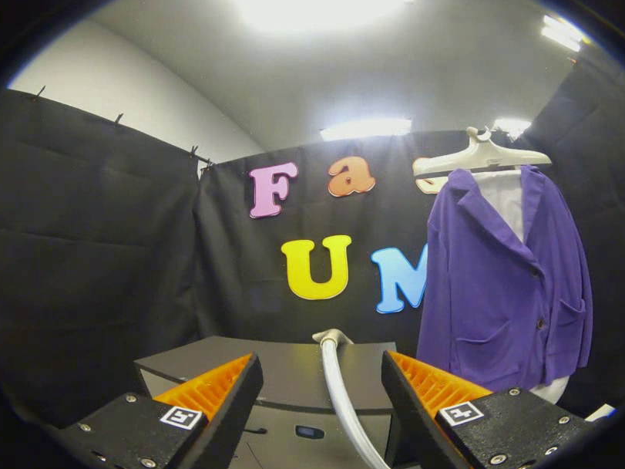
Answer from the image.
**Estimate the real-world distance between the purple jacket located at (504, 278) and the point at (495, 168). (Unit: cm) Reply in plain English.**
In the real scene, the purple jacket located at (504, 278) and the point at (495, 168) are separated by 29.7 cm, point to point.

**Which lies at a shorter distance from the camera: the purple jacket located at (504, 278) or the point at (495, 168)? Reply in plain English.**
In the depth comparison of the purple jacket located at (504, 278) and the point at (495, 168), the closer one is the purple jacket located at (504, 278).

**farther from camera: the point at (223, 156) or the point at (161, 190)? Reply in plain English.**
Of the point at (223, 156) and the point at (161, 190), the one sitting further away is the point at (223, 156).

